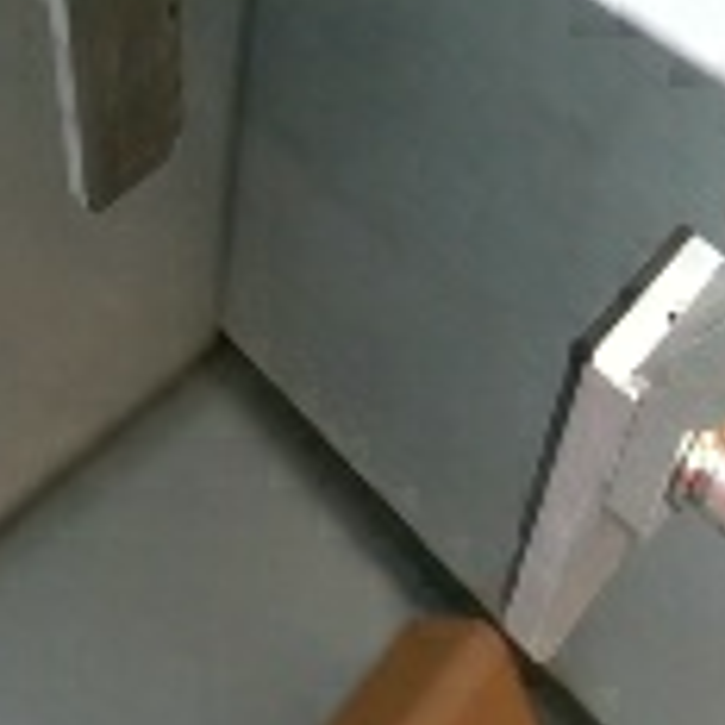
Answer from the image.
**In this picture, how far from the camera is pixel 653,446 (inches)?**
About 4.4 in.

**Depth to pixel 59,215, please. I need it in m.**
About 0.257 m.

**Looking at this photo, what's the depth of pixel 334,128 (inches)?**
About 11.1 in.

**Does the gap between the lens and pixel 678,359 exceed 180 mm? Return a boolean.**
False

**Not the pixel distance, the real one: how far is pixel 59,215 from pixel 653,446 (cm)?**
About 18.6 cm.

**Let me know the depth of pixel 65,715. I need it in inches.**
About 8.9 in.

